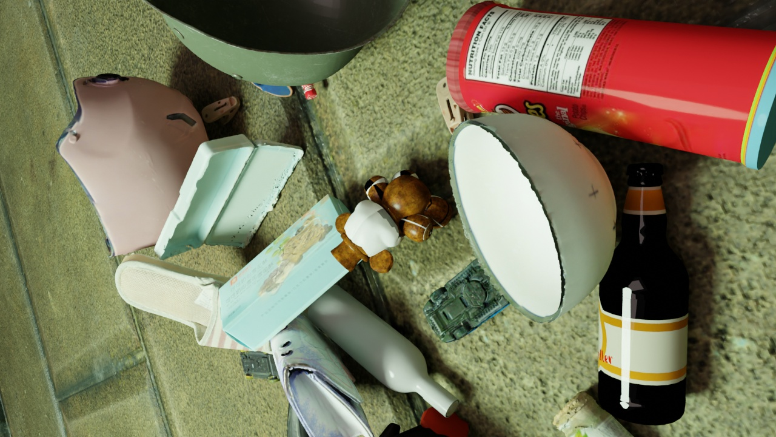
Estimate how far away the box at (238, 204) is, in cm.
68.9
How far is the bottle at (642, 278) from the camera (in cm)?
40.2
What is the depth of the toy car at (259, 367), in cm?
77.8
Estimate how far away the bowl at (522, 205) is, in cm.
40.3
